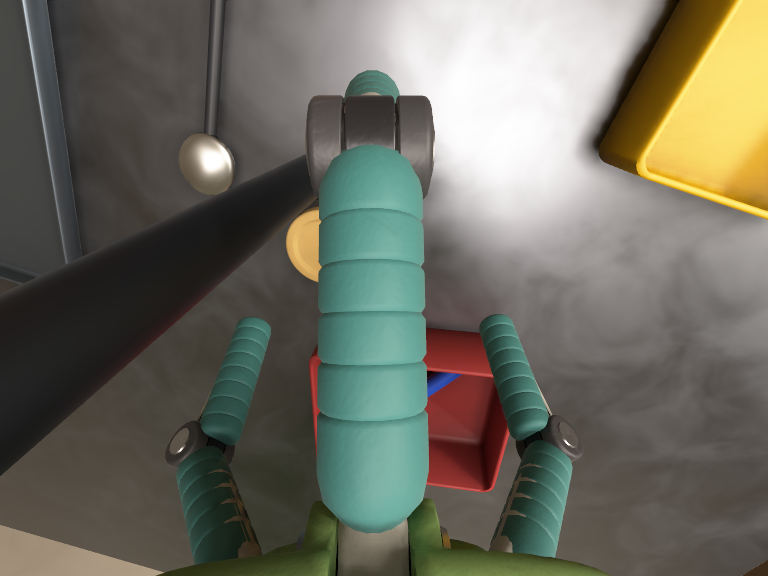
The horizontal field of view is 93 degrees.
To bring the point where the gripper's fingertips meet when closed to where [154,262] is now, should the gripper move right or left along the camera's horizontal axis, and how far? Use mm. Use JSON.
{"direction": "left", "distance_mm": 32}

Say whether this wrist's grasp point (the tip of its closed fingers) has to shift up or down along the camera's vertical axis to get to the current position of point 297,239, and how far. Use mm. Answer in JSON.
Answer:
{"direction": "up", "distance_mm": 22}

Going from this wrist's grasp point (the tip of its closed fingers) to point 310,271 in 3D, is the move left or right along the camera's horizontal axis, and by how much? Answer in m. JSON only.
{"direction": "left", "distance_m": 0.041}

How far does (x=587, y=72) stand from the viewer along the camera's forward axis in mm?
176

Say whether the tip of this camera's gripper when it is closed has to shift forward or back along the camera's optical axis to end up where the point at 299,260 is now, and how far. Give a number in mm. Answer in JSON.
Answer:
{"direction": "forward", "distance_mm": 85}

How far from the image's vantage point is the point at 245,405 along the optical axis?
123 mm

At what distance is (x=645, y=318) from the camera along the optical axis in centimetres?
23.2

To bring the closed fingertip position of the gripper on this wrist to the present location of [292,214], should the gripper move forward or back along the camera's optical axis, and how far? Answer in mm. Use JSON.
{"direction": "back", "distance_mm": 27}

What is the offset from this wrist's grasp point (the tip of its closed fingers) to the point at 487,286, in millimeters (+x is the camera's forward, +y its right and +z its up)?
(103, 70, -5)

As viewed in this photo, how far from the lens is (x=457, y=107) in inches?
7.47

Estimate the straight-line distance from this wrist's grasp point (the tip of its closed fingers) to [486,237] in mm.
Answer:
112

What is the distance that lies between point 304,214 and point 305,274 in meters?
0.038

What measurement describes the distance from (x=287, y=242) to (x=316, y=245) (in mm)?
17

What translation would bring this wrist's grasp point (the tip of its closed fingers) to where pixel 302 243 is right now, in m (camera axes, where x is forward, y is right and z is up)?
(0.081, -0.045, 0.020)

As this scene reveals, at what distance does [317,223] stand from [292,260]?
0.094ft

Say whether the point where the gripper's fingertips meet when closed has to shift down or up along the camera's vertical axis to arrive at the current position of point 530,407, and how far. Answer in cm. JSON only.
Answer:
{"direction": "down", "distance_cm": 4.5}

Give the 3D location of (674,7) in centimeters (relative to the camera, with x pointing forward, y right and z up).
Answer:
(16.1, 12.9, 12.4)

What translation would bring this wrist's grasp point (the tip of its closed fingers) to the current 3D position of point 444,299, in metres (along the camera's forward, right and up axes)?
(0.111, 0.044, -0.014)

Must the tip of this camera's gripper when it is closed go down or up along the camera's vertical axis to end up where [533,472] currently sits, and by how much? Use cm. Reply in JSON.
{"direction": "down", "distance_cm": 5.8}

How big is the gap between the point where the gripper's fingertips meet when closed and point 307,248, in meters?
0.094
